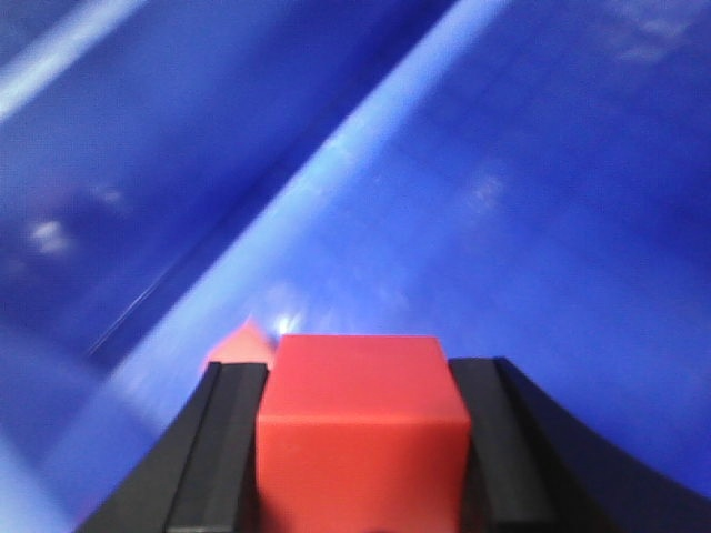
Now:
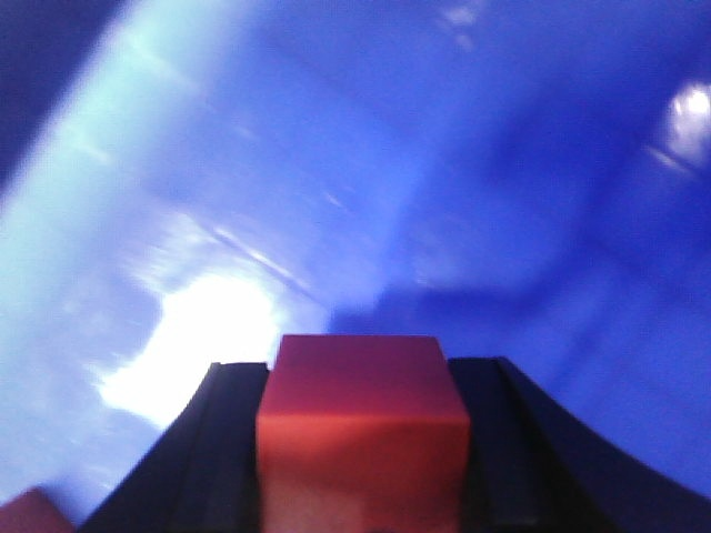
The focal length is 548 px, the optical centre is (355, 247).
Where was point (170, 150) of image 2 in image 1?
[341, 203]
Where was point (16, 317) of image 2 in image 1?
[257, 274]
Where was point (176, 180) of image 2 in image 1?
[342, 216]
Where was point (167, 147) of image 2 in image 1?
[339, 202]
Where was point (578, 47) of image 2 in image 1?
[540, 166]
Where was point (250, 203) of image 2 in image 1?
[378, 227]
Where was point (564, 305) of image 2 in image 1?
[537, 280]
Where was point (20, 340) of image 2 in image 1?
[258, 284]
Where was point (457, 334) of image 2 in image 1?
[481, 292]
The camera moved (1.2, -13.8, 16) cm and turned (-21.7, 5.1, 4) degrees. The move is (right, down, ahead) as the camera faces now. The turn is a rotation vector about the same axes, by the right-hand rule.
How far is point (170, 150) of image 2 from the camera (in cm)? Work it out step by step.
In image 1: (341, 203)
Lens distortion: small
With the camera's turn undone = (341, 203) rotated by (21.7, -5.1, -4) degrees = (276, -22)
Disparity in y = -22 - 150 = -172 px
Pixels from centre = -22 - 247 = -269 px
Depth = (focal length × move down - pixels from centre × move ahead) / disparity = (548 × (-13.8) - (-269) × 16) / (-172) = (-7562.4 - (-4304)) / (-172) = -3258.4 / (-172) = 18.9 cm
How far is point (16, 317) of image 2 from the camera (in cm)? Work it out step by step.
In image 1: (257, 274)
Lens distortion: small
With the camera's turn undone = (257, 274) rotated by (21.7, -5.1, -4) degrees = (193, 67)
Disparity in y = 67 - 317 = -250 px
Pixels from centre = 67 - 247 = -180 px
Depth = (focal length × move down - pixels from centre × move ahead) / disparity = (548 × (-13.8) - (-180) × 16) / (-250) = (-7562.4 - (-2880)) / (-250) = -4682.4 / (-250) = 18.7 cm
